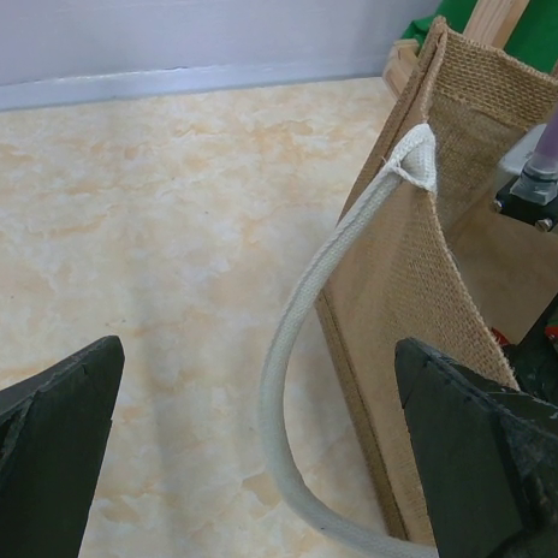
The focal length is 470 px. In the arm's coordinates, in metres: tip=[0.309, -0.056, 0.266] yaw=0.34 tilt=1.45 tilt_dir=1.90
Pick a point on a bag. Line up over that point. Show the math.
Bag: pixel (440, 271)
Going straight down, the gripper lands at: (242, 492)
Gap right in the picture ≈ 0.066 m
Gap up in the picture ≈ 0.035 m
Picture right, in the arm's axes = (cos(yaw), sin(yaw)) = (cos(0.34), sin(0.34)) = (0.943, 0.333)
Picture up, in the arm's axes = (-sin(yaw), cos(yaw)) = (-0.333, 0.943)
Move = gap right × picture right + gap up × picture up = 0.066 × (0.943, 0.333) + 0.035 × (-0.333, 0.943) = (0.051, 0.055) m
Goal = tip + move = (0.309, -0.056) + (0.051, 0.055) = (0.360, -0.001) m
Distance to move = √(0.051² + 0.055²) = 0.075 m
Lined up before moving (within 0.02 m)? 0.075 ≥ 0.02, so no
